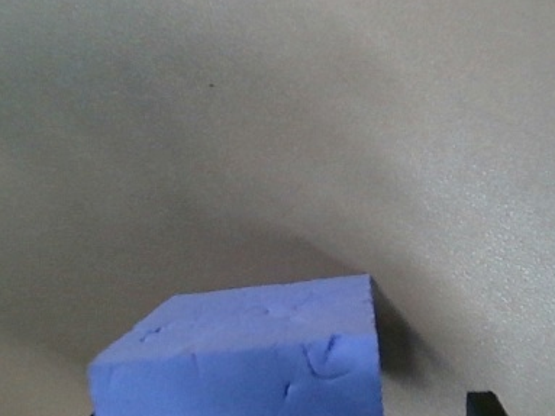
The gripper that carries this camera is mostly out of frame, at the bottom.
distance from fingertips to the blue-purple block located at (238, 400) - 5.7cm
